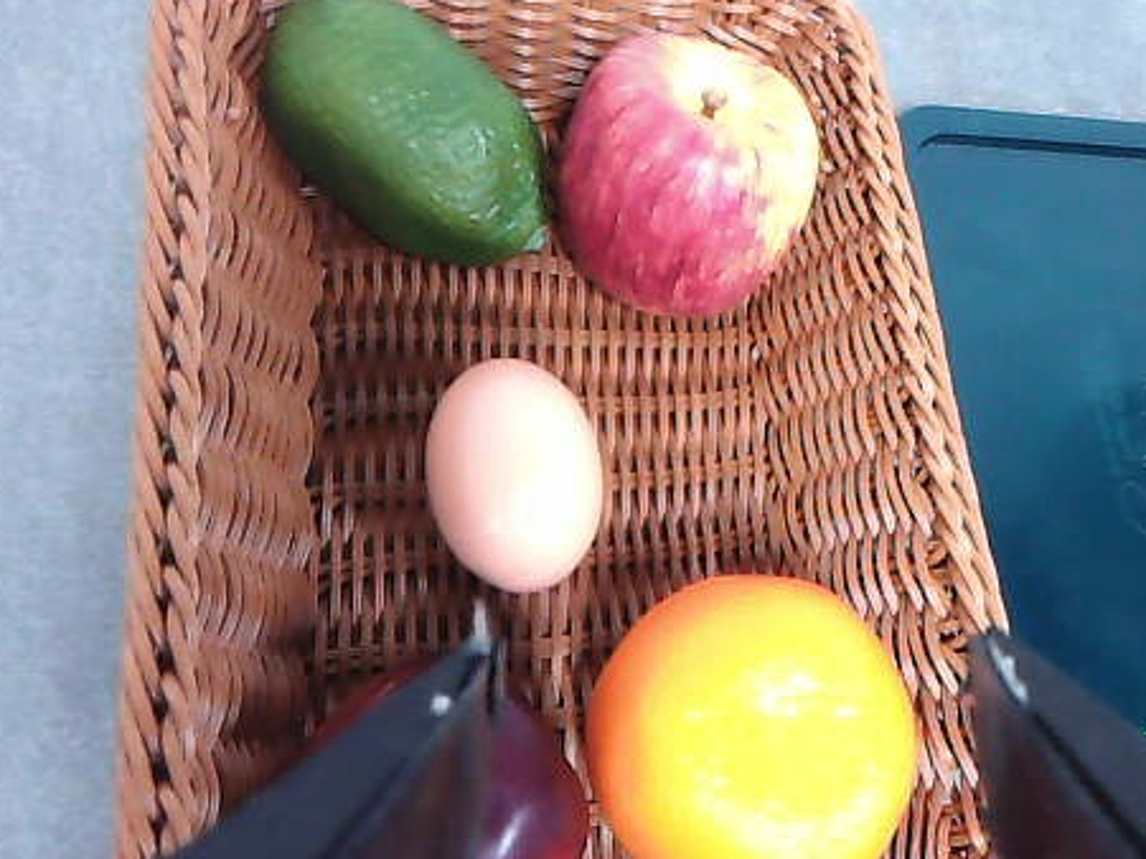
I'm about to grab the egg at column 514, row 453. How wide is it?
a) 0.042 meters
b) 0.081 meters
a
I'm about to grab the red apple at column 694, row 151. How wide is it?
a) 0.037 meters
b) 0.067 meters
b
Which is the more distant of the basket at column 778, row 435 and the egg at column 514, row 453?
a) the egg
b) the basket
b
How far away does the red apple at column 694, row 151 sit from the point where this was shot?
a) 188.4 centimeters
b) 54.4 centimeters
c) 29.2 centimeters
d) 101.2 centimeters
c
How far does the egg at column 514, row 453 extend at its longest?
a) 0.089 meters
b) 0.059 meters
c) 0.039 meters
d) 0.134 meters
b
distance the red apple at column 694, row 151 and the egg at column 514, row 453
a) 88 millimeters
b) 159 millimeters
a
